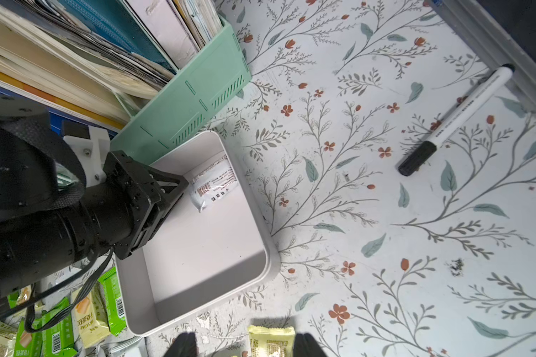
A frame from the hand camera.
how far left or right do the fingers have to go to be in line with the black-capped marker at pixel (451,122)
Right: 8.5 in
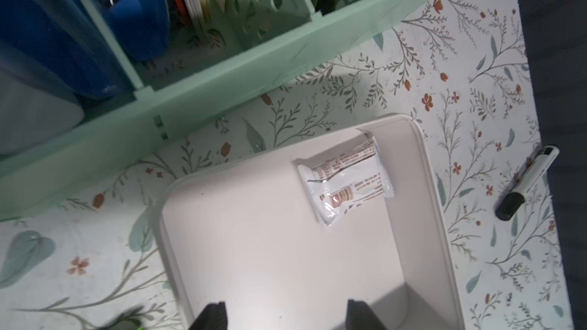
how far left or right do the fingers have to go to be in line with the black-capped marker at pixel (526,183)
Right: 11.9 in
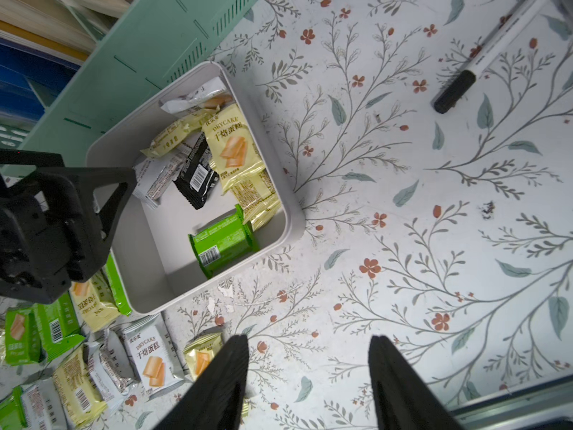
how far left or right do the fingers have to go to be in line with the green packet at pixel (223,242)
Left: 3.9 in
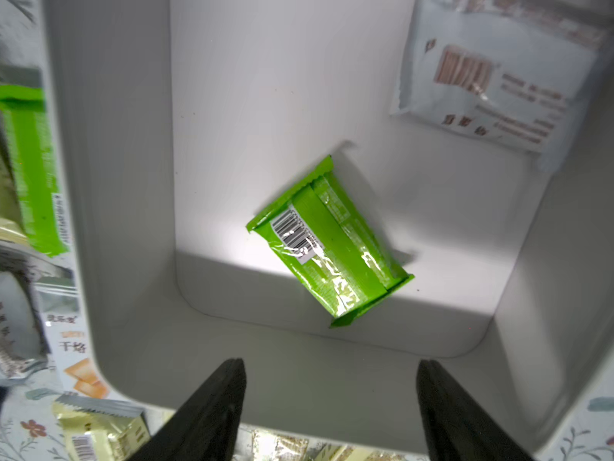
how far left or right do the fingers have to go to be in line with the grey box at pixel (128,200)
Left: 3.4 in
